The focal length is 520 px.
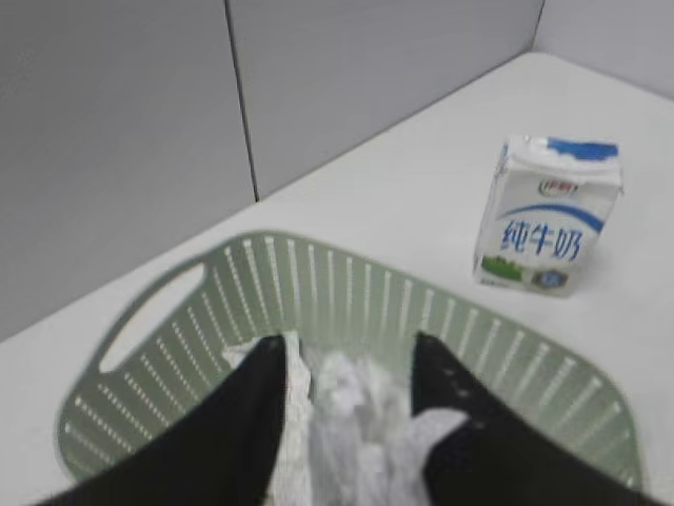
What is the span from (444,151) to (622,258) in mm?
175

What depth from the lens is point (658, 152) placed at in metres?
0.477

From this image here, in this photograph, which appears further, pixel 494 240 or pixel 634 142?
pixel 634 142

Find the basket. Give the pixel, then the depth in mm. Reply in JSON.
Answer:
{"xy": [348, 284], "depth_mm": 283}

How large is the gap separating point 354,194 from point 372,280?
0.576ft

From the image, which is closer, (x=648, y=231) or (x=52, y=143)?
(x=52, y=143)

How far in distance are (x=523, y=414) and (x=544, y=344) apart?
0.051 meters

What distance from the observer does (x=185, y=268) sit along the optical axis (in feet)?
0.838

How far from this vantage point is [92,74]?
0.281 metres

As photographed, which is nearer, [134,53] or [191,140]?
[134,53]

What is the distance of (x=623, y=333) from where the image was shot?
337mm

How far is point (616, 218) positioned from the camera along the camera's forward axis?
0.414 m

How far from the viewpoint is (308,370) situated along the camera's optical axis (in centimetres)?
31.3

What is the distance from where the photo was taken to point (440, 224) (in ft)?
1.353

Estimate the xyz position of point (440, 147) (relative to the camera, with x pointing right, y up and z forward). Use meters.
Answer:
(0.095, 0.085, 0.485)

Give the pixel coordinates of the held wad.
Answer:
(358, 421)

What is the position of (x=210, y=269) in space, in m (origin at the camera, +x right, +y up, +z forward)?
(-0.068, -0.017, 0.271)

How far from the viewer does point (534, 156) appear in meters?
0.302
